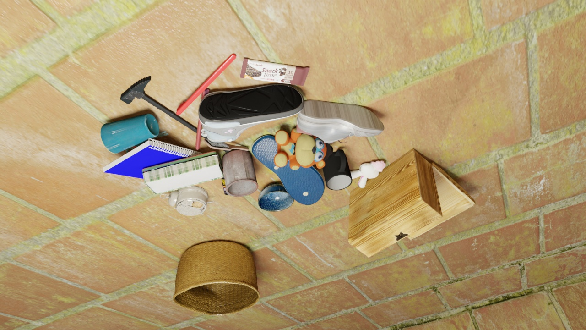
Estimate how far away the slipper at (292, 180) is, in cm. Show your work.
Opposite edges: (261, 136), (319, 200)
True span across the view ~ 25.4 cm
Span in pixels = sqrt((319 - 261)**2 + (200 - 136)**2) = 86 px
Focal length ~ 420 px
Depth = focal length * true span / span in pixels = 420 * 25.4 / 86 = 124.0 cm
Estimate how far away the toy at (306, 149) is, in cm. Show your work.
Opposite edges: (277, 149), (331, 149)
True span across the view ~ 14.9 cm
Span in pixels = 331 - 277 = 54 px
Depth = focal length * true span / span in pixels = 420 * 14.9 / 54 = 115.9 cm
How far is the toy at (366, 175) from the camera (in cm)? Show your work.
Opposite edges: (357, 184), (384, 162)
True span across the view ~ 11.1 cm
Span in pixels = sqrt((384 - 357)**2 + (184 - 162)**2) = 35 px
Depth = focal length * true span / span in pixels = 420 * 11.1 / 35 = 133.2 cm
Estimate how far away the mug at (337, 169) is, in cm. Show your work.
Opposite edges: (333, 151), (343, 189)
True span across the view ~ 11.4 cm
Span in pixels = sqrt((343 - 333)**2 + (189 - 151)**2) = 39 px
Depth = focal length * true span / span in pixels = 420 * 11.4 / 39 = 122.8 cm
